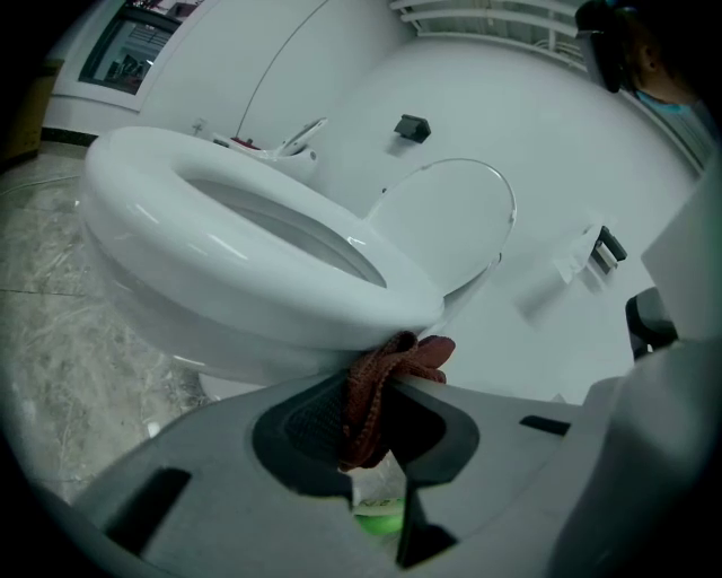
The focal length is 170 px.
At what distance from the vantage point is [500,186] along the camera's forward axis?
356 millimetres

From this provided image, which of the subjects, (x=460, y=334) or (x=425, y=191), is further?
(x=460, y=334)

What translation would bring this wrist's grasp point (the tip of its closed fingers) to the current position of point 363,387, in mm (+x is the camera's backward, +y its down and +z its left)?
(17, 7, 6)

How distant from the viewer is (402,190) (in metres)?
0.47

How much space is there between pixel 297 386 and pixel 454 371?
820 millimetres

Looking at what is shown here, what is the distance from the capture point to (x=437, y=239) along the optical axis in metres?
0.40

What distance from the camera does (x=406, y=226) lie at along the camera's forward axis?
44.5 cm

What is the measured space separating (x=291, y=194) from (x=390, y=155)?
0.94 meters

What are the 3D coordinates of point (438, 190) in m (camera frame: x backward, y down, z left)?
(-0.431, -0.282, -0.227)

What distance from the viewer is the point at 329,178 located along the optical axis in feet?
3.71

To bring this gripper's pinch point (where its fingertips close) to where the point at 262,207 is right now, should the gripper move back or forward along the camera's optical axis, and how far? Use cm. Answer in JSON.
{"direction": "forward", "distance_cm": 12.4}

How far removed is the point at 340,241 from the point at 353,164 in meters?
1.00

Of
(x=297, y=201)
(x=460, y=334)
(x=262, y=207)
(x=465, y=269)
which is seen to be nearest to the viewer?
(x=262, y=207)

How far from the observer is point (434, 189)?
435mm

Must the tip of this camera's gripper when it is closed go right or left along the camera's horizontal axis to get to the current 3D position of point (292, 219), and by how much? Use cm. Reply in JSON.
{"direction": "left", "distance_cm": 13.5}

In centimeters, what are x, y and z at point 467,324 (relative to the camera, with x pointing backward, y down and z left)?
(-65.7, 16.4, -46.6)

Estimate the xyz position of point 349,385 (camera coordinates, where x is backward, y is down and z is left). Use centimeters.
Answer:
(-9.4, 6.0, 0.7)

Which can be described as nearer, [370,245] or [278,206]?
[278,206]

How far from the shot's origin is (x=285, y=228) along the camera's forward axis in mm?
298

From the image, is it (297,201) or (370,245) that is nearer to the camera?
(297,201)

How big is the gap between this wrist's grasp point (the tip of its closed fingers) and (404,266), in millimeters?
258

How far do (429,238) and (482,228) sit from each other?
0.14 metres

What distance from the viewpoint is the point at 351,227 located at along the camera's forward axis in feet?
1.24

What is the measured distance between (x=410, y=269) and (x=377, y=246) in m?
0.09

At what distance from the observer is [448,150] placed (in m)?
0.71

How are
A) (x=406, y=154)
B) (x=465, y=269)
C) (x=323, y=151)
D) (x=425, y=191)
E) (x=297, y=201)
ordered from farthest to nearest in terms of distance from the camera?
(x=323, y=151) > (x=406, y=154) > (x=425, y=191) > (x=465, y=269) > (x=297, y=201)

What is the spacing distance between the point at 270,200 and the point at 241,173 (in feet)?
0.21
